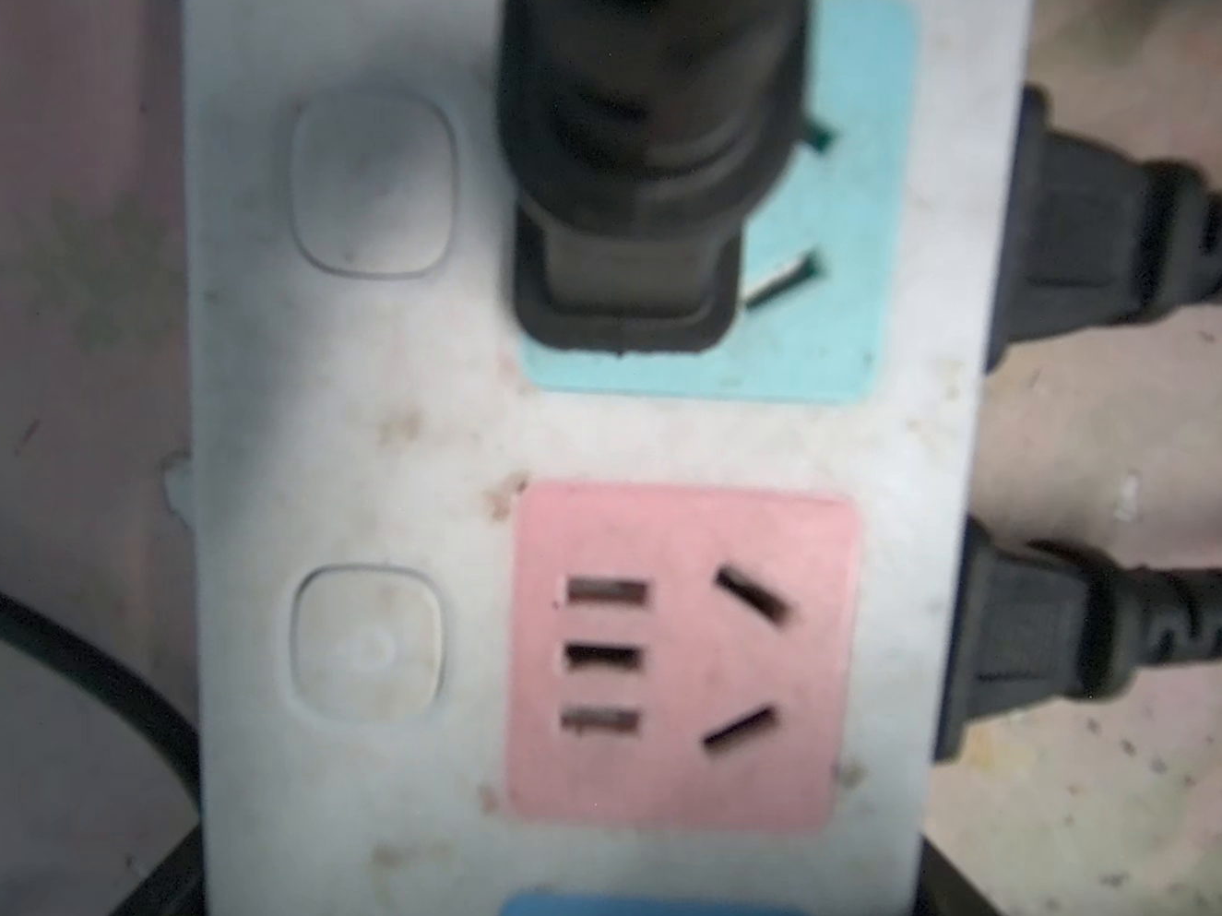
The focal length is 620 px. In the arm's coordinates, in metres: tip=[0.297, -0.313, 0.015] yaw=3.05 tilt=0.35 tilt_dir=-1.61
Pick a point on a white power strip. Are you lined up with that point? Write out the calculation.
White power strip: at (543, 572)
Where the gripper would land: (532, 773)
Error right in the image ≈ 0.001 m
Error up in the image ≈ 0.040 m
Image right, in the arm's axes = (cos(yaw), sin(yaw)) = (cos(3.05), sin(3.05)) = (-0.996, 0.091)
Image up, in the arm's axes = (-sin(yaw), cos(yaw)) = (-0.091, -0.996)
Move = error right × image right + error up × image up = 0.001 × (-0.996, 0.091) + 0.040 × (-0.091, -0.996) = (-0.005, -0.040) m
New position = tip + move = (0.297, -0.313) + (-0.005, -0.040) = (0.292, -0.353) m
Length of the move = √((-0.005)² + (-0.040)²) = 0.040 m
Lined up (within 0.02 m)? 0.040 ≥ 0.02, so no
